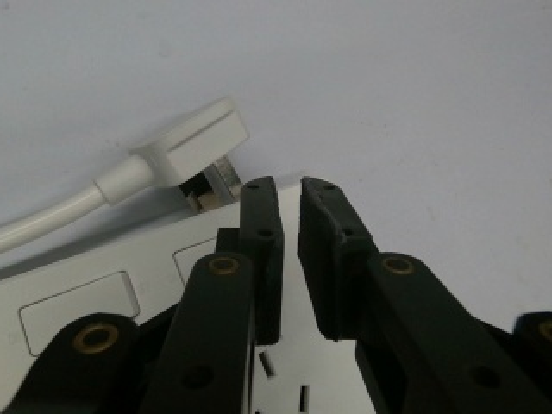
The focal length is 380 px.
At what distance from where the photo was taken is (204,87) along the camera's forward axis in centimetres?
16.2

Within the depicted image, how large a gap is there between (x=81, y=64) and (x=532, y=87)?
0.822 ft

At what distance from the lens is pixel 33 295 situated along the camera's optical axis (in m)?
0.10

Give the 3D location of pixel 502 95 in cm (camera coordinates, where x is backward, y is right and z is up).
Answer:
(-22.2, 13.2, 6.5)

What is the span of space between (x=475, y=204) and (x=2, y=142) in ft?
0.69

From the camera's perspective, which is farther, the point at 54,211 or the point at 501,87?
the point at 501,87

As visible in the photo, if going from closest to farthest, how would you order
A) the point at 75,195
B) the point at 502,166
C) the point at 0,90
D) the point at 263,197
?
the point at 263,197
the point at 75,195
the point at 0,90
the point at 502,166

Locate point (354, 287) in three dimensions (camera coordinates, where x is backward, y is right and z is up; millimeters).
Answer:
(-78, 16, -17)

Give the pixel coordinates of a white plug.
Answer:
(190, 147)

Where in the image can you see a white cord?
(0, 233)

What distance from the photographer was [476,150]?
202 millimetres

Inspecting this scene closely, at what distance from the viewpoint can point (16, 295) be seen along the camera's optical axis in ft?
0.33

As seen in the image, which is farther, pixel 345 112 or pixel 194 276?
pixel 345 112

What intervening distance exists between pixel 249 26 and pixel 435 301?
15.8 cm

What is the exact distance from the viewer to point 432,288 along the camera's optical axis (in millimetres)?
67

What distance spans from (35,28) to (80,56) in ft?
0.07

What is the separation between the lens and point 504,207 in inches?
7.75

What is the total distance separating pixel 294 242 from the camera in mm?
118

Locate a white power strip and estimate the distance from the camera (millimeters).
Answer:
[69, 302], 102 millimeters

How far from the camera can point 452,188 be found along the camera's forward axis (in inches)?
7.44
